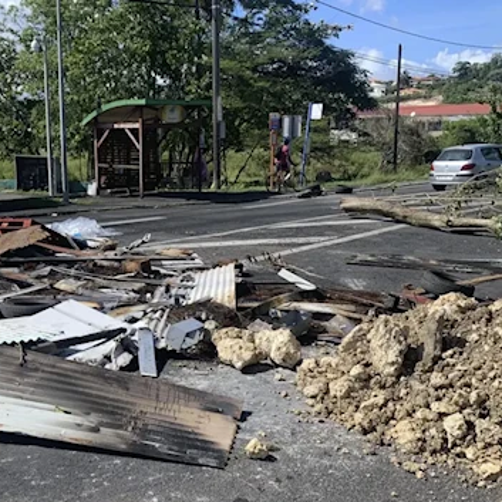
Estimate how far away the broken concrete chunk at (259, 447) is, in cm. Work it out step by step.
Opposite edges: (244, 450), (270, 450)
Real size ≈ 15.6 cm
Apparent size = 270 − 244 = 26 px
Focal length ≈ 670 px
Distance = focal length × real size / apparent size = 670 × 15.6 / 26 = 402.0 cm
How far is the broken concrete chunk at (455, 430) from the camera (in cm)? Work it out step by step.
Opposite edges: (451, 414), (460, 440)
Real size ≈ 16.5 cm
Apparent size = √((460 − 451)² + (440 − 414)²) = 28 px
Distance = focal length × real size / apparent size = 670 × 16.5 / 28 = 394.8 cm
